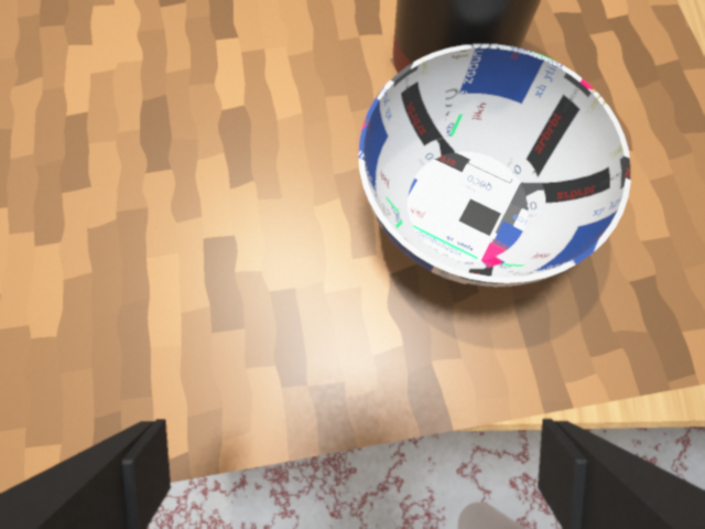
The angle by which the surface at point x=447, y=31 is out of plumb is 0 degrees.
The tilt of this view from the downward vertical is 18 degrees.
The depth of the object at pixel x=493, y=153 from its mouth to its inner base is 1.5 inches.
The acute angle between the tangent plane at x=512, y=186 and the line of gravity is 90 degrees.
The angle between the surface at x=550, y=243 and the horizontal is 59 degrees.
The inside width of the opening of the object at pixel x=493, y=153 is 3.2 inches.
